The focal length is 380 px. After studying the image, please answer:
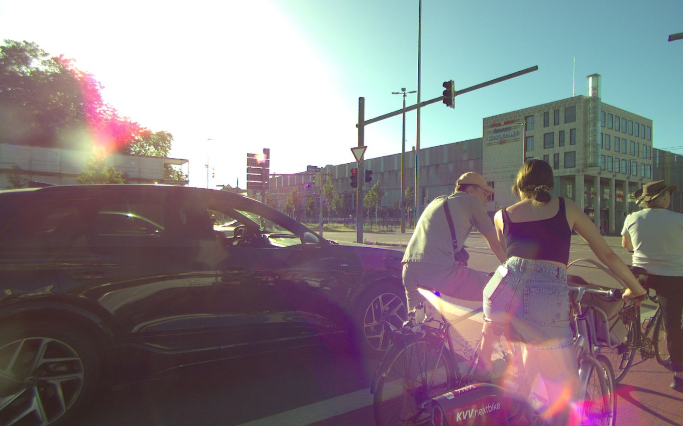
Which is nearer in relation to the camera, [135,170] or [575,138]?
[135,170]

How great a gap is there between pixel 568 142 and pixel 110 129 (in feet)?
225

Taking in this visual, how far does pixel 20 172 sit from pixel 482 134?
70.1 m

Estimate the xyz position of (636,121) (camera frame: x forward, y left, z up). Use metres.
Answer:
(71.33, -55.08, 16.42)

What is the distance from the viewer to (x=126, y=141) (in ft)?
213

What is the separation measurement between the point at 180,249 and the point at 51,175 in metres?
47.5

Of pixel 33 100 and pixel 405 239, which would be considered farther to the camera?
pixel 33 100

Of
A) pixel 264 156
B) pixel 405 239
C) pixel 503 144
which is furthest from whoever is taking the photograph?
pixel 503 144

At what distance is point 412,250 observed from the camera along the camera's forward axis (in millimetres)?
2528

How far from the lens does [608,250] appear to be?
1.85 metres

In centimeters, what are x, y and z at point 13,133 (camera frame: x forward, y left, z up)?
(4593, 3941, 912)

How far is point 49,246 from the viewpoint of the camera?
2570 millimetres

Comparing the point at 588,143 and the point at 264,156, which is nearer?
the point at 264,156

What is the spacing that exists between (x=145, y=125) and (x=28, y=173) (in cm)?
3083

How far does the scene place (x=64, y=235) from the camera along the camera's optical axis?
2.65 m

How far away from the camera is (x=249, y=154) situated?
32658mm

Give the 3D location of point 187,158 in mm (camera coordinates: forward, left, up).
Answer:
(47602, 19167, 6518)

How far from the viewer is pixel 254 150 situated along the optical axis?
32.8m

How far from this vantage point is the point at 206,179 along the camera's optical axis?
141 ft

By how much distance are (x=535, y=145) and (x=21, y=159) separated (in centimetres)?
7127

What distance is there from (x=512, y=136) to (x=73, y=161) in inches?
2610

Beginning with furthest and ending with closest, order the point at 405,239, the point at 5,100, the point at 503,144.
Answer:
the point at 503,144 > the point at 5,100 > the point at 405,239

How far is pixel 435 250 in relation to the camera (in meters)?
2.46
